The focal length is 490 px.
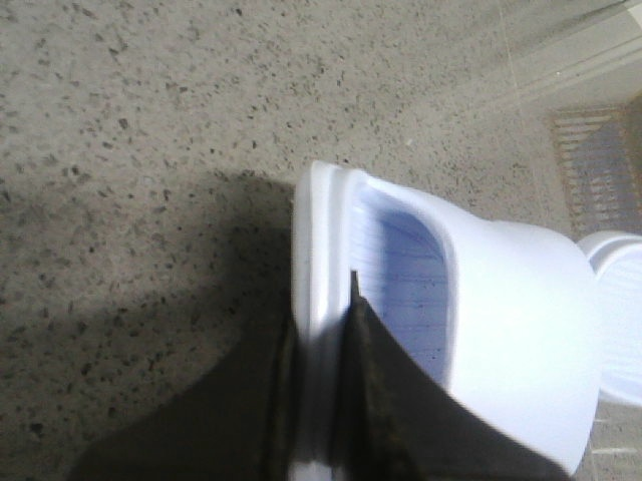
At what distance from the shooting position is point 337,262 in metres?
0.12

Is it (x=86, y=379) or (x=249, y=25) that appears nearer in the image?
(x=86, y=379)

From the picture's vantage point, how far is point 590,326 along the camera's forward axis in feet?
0.58

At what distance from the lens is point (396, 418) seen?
0.07 meters

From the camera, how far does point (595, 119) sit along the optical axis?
53.3cm

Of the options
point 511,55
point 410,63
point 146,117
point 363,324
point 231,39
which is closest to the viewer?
point 363,324

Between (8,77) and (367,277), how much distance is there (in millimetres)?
114

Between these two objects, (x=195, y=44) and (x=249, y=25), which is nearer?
(x=195, y=44)

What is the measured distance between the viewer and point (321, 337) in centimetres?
11.0

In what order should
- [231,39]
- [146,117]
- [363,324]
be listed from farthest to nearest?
1. [231,39]
2. [146,117]
3. [363,324]

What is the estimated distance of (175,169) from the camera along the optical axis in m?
0.15

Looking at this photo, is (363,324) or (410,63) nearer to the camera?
(363,324)

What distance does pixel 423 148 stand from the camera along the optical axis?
0.26 metres

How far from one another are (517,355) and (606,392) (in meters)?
0.08

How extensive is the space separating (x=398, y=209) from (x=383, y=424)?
3.75 inches

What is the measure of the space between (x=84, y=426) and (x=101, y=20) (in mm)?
113

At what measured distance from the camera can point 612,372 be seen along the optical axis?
203mm

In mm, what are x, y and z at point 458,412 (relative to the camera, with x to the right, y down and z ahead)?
(20, 28, 73)

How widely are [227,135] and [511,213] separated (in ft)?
0.72

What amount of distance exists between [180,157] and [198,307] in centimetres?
4.7

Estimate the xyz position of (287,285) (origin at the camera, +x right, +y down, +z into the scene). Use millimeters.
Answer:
(-12, 24, 174)

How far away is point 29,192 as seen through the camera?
122mm

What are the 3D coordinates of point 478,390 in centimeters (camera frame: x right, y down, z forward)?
(4.7, 5.2, 14.9)
